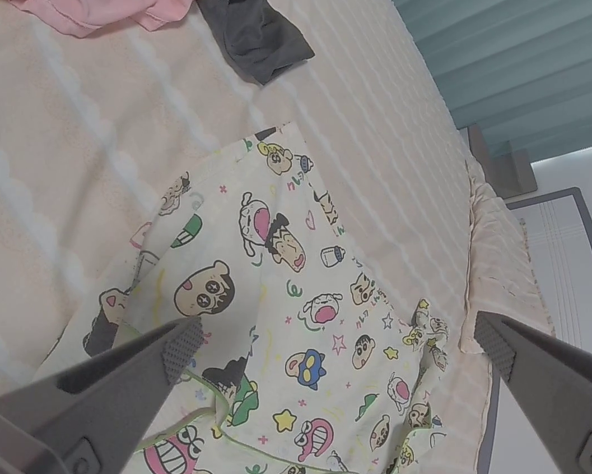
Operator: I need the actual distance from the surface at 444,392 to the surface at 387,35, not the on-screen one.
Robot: The surface at 444,392 and the surface at 387,35 sit about 91cm from each other.
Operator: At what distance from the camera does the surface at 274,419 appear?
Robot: From the viewpoint of this photo, the surface at 274,419 is 26cm away.
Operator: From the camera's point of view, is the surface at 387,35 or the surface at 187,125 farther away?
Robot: Between the surface at 187,125 and the surface at 387,35, the object deeper in the scene is the surface at 387,35.
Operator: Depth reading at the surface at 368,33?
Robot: The depth at the surface at 368,33 is 57cm.
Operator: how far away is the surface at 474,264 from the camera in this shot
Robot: The depth at the surface at 474,264 is 74cm.
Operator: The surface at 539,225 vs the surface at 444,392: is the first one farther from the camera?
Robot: yep
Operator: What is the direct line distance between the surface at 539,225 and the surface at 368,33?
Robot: The Euclidean distance from the surface at 539,225 to the surface at 368,33 measures 110cm.
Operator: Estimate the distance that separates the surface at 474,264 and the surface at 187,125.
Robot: Measured in 3D, the distance from the surface at 474,264 to the surface at 187,125 is 81cm.
